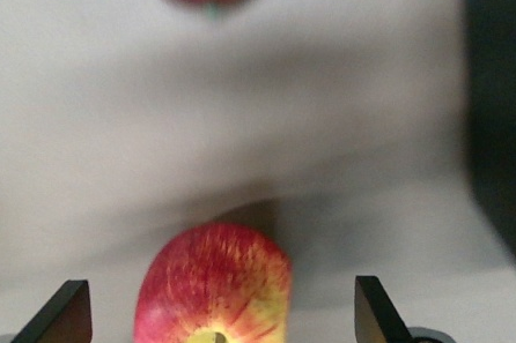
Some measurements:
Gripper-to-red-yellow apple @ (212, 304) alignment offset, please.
0.006 meters left; 0.010 meters down.
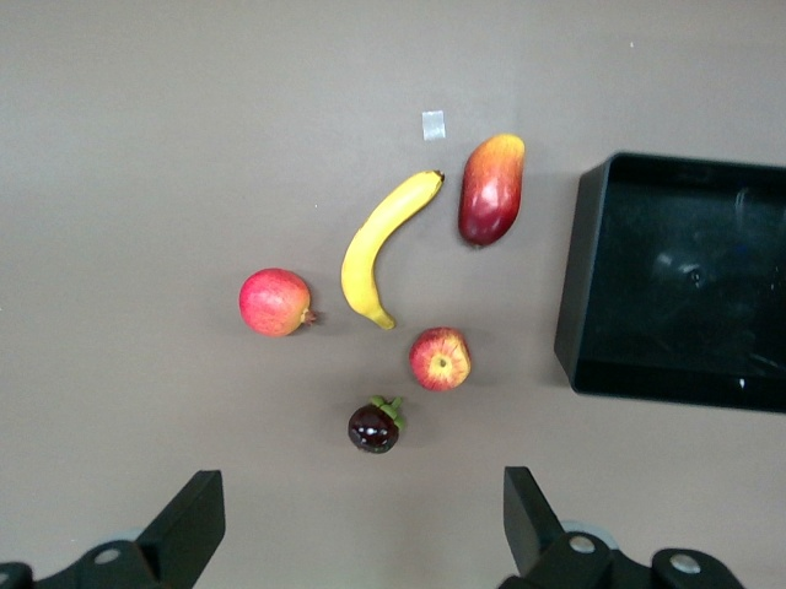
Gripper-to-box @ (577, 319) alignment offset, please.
0.190 meters right; 0.015 meters up.
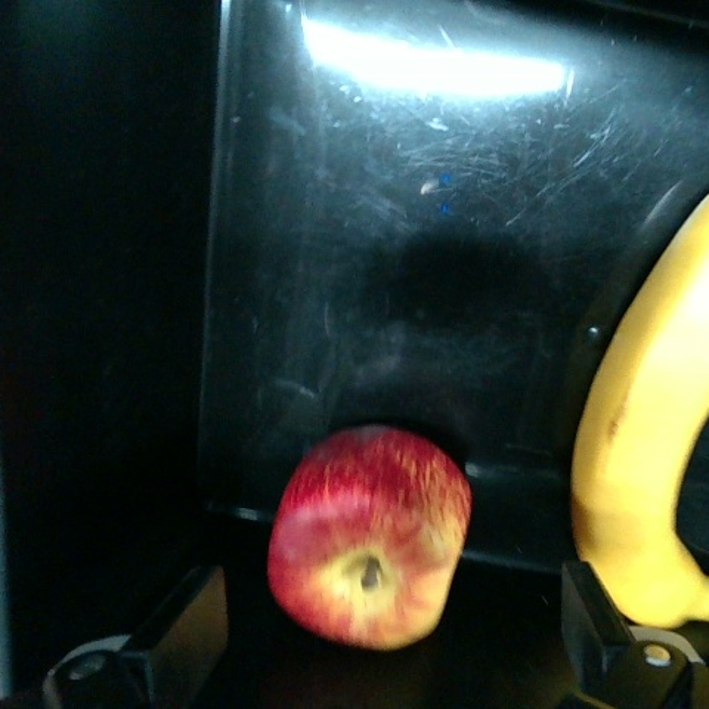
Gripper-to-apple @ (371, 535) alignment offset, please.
0.009 meters left; 0.006 meters up.
